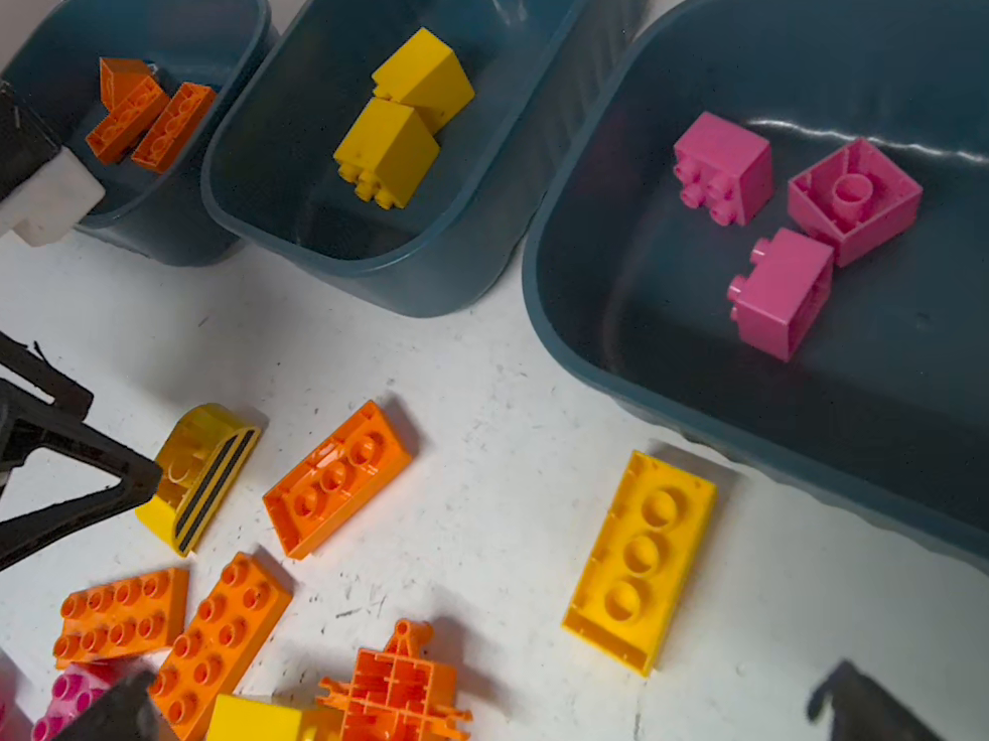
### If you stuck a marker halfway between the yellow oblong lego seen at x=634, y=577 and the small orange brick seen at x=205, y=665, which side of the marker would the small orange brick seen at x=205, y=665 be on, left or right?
left

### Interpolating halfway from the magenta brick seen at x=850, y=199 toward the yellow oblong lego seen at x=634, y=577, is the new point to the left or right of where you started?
left

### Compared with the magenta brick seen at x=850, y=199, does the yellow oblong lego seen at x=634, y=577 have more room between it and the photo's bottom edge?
no

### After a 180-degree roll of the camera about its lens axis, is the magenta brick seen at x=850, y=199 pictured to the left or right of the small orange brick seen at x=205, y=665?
left

